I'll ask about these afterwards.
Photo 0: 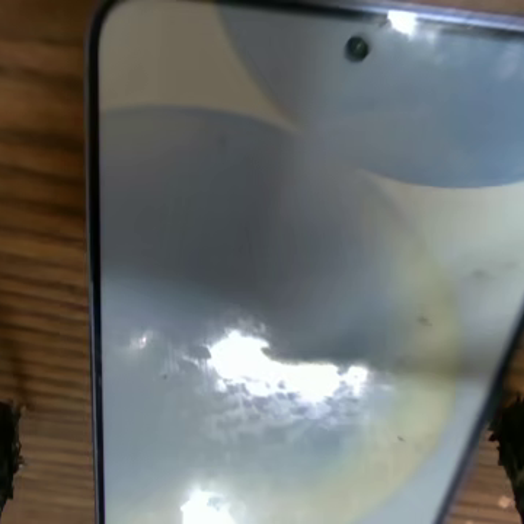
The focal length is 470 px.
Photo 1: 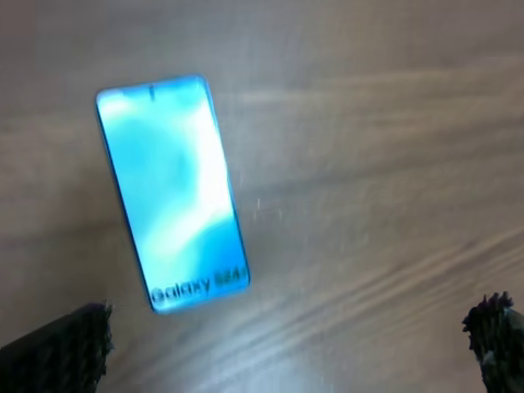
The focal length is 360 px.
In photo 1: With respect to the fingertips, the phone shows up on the left side of the frame.
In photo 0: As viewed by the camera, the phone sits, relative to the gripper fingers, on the right.
